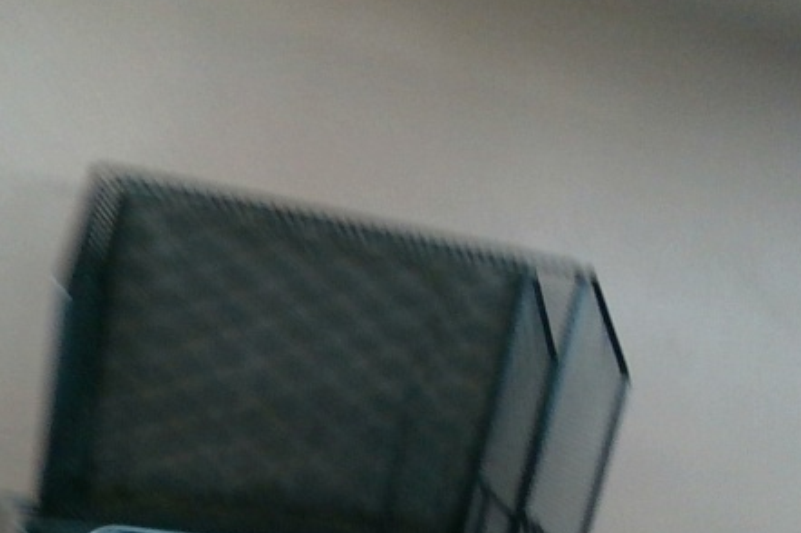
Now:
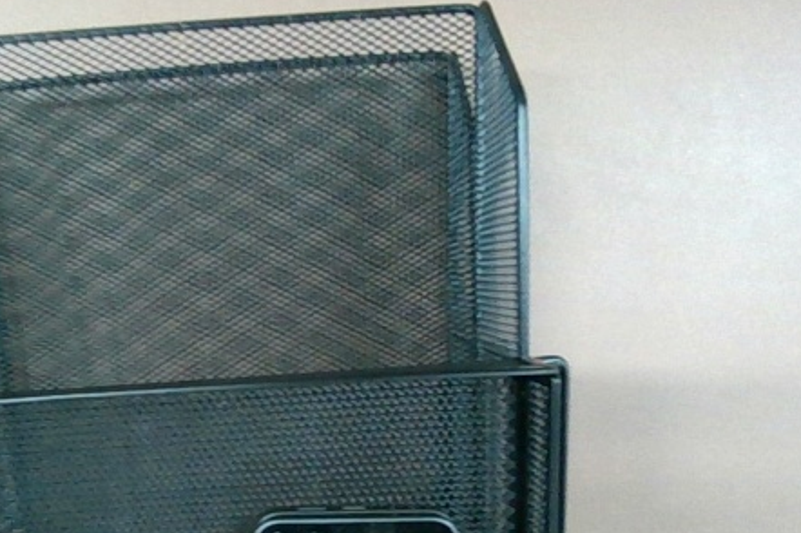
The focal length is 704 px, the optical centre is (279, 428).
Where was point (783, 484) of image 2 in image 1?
out of view
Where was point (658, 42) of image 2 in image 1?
[672, 300]
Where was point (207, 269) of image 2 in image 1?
[295, 390]
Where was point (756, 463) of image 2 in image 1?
out of view
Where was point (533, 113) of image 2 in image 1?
[576, 329]
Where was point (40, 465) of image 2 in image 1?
out of view
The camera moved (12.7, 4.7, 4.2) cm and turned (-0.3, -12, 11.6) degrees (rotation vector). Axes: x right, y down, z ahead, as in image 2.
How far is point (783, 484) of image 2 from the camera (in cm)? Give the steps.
Match in image 1: out of view, so can't triangulate
Estimated depth ~ 37.9 cm
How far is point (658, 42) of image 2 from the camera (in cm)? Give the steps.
Match in image 1: (672, 300)
Lens distortion: small
Without the rotation = (672, 300) rotated by (0.3, 12, -11.6) degrees = (852, 171)
Disparity in x = 852 - 658 = 194 px
Pixels from centre = 852 - 279 = 573 px
Depth = (focal length * move right - pixels from centre * move ahead) / disparity = (704 * 12.7 - 573 * 4.2) / 194 = (8940.8 - 2406.6) / 194 = 6534.2 / 194 = 33.7 cm
